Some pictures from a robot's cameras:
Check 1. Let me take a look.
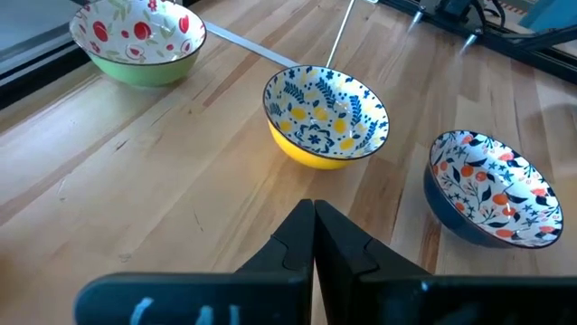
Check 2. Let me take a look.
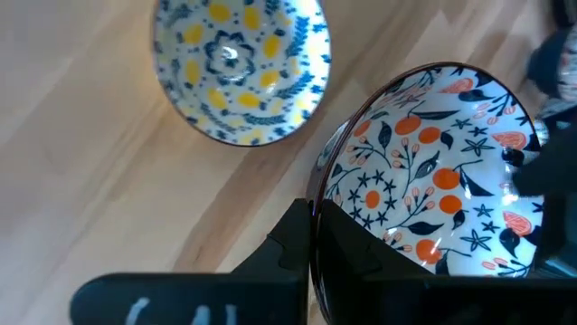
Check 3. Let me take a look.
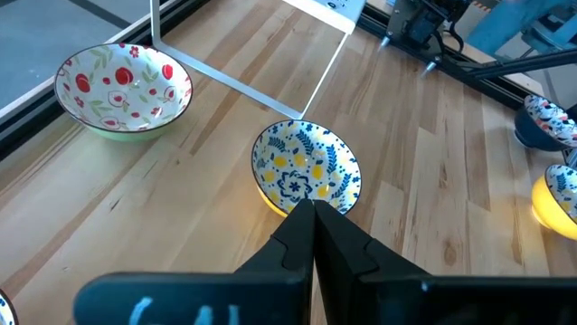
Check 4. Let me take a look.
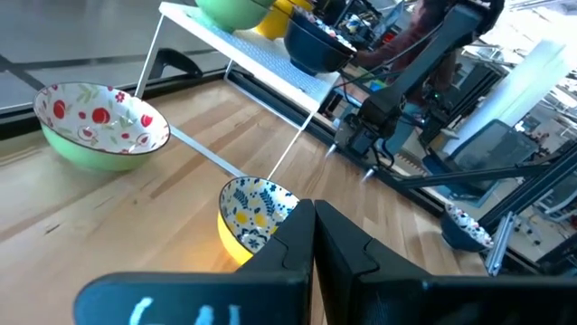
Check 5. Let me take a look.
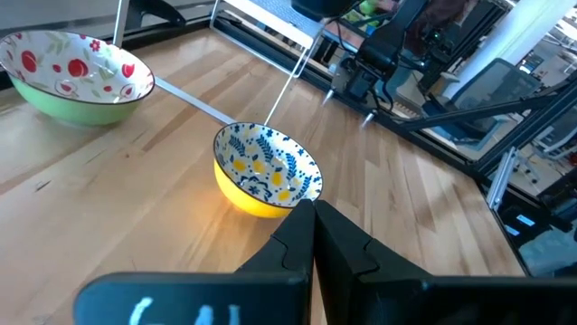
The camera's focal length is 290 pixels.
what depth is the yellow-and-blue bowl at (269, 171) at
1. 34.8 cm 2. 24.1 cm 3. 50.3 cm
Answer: 1
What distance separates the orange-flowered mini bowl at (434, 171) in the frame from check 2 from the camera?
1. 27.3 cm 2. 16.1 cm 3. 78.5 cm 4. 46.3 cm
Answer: 2
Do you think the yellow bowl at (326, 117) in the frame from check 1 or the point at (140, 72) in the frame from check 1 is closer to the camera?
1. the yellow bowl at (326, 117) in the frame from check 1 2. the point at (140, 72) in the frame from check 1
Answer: 2
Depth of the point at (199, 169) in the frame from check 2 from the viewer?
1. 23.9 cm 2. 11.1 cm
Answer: 1
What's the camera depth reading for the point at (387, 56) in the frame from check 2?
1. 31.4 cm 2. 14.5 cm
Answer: 1
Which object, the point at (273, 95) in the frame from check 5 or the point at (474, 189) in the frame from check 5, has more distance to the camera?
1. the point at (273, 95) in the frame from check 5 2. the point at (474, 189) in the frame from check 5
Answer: 2
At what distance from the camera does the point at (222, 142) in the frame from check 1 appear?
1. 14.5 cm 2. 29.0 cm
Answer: 2
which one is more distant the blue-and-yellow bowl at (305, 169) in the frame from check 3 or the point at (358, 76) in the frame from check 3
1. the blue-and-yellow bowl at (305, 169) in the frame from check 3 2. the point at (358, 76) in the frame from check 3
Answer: 2
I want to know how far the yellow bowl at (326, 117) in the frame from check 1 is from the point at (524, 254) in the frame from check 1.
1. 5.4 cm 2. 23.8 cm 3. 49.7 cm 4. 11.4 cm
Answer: 2
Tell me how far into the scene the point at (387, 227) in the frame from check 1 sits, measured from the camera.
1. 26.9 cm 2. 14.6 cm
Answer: 1
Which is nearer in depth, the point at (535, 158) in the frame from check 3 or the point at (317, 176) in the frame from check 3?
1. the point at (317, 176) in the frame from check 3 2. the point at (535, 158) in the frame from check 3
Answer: 1
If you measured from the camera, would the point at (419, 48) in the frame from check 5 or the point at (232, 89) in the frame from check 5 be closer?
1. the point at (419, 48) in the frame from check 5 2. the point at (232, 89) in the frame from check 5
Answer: 2
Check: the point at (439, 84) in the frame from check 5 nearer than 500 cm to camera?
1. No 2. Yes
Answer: 2
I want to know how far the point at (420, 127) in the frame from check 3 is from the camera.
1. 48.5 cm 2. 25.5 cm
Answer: 1
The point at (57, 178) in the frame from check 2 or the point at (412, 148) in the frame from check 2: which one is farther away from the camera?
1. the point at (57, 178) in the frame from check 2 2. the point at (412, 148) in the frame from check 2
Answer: 1
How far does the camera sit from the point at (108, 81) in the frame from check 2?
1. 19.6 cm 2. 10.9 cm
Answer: 1
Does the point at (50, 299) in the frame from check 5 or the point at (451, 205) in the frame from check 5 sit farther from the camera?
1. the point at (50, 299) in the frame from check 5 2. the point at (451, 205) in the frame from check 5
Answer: 2
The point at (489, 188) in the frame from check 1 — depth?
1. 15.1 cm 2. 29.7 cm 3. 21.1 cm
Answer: 2
